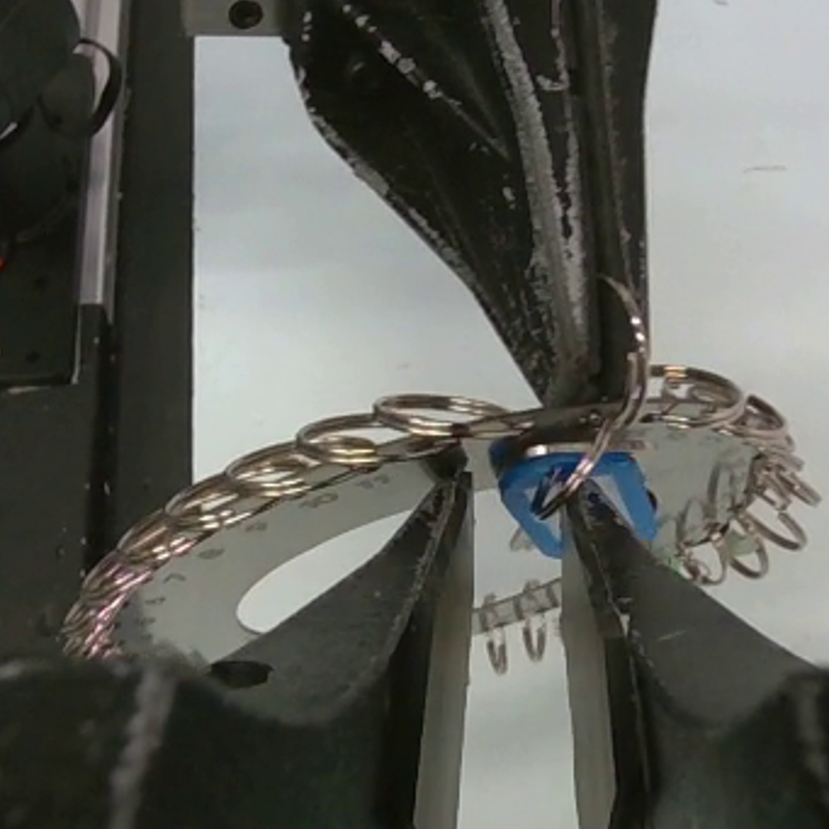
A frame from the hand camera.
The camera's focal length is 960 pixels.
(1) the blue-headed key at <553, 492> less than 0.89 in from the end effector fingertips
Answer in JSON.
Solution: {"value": true}
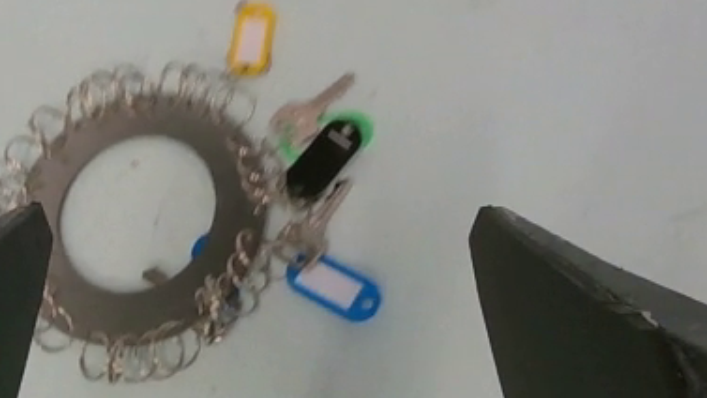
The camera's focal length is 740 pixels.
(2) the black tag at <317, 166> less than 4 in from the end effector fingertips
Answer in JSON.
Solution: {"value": false}
